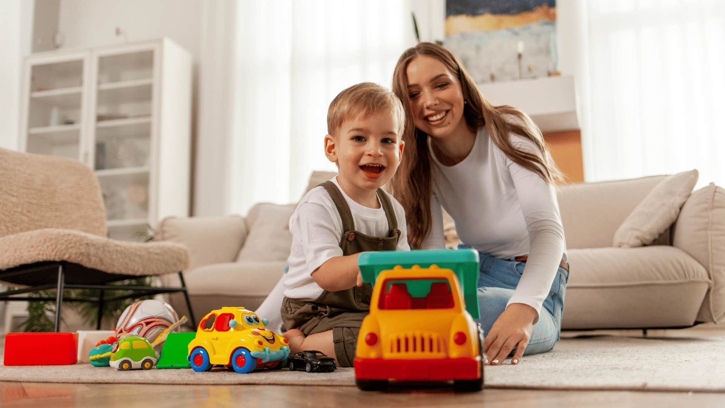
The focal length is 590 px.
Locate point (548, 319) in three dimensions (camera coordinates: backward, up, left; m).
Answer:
(-1.29, -0.25, -0.40)

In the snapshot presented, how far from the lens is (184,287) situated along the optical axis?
2.02 meters

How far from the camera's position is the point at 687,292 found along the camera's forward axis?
6.14 feet

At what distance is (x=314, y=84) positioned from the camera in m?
4.16

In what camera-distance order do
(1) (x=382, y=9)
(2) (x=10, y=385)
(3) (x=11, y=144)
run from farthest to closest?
(1) (x=382, y=9) → (3) (x=11, y=144) → (2) (x=10, y=385)

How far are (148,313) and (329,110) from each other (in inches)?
25.8

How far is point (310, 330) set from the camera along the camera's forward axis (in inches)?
45.6

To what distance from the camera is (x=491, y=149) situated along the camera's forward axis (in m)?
1.41

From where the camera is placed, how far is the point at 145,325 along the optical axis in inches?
53.2

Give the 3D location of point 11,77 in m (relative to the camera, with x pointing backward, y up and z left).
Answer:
(-3.24, 0.69, 1.92)

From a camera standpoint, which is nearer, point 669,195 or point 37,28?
point 669,195

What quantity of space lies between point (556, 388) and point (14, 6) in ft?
11.8

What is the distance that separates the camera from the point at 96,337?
1.40 m

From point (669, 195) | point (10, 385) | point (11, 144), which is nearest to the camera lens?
point (10, 385)

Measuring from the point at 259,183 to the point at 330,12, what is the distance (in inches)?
51.3

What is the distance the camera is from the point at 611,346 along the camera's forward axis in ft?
5.28

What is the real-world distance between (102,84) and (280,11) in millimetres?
1361

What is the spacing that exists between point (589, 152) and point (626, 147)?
0.67ft

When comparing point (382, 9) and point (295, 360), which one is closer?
point (295, 360)

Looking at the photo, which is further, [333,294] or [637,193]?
[637,193]

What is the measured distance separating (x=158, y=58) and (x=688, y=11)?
3319 mm

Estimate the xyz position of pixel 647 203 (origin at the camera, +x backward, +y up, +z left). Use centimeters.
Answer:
(-214, 0, -103)

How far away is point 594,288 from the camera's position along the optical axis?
1.93m
